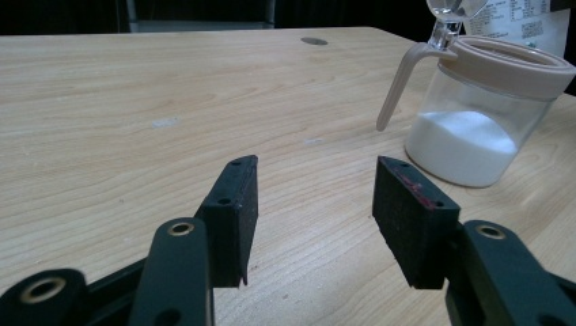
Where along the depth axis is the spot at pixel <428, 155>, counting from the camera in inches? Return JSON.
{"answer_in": 9.0}
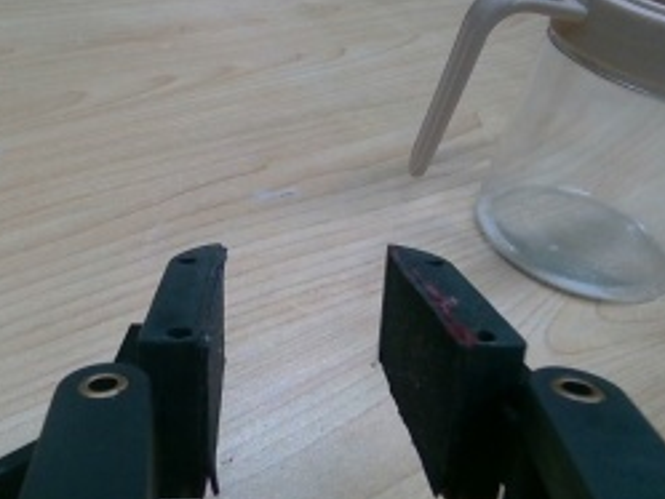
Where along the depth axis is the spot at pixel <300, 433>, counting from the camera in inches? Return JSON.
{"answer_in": 6.1}
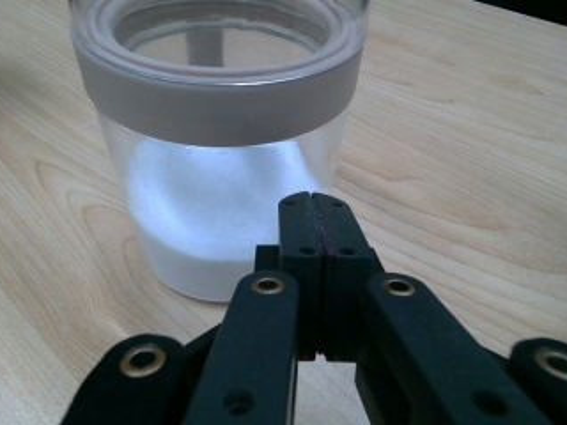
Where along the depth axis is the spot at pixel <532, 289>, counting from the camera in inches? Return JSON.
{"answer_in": 6.4}
